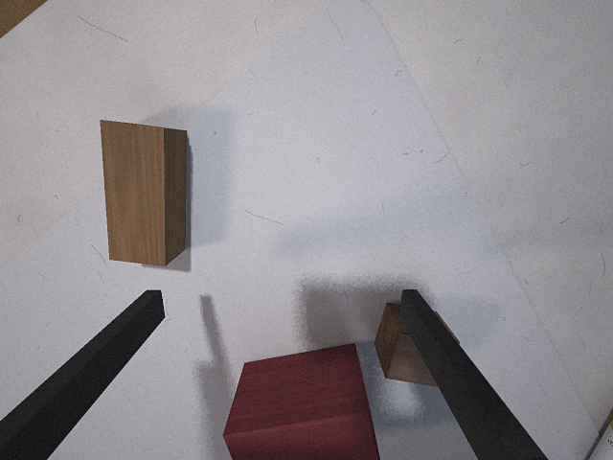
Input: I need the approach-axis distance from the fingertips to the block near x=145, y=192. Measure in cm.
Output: For the fingertips to be even with the block near x=145, y=192, the arm must advance 2.0 centimetres.
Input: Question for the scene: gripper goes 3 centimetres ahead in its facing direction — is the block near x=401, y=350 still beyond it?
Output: no
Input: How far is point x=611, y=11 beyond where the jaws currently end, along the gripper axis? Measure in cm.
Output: The along-axis distance from the fingertips to point x=611, y=11 works out to 4.1 centimetres.
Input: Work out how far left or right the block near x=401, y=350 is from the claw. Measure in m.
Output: Relative to the jaws, the side-to-side position of the block near x=401, y=350 is 0.057 metres right.
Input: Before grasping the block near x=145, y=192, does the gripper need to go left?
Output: yes
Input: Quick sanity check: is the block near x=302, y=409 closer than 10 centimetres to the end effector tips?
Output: yes
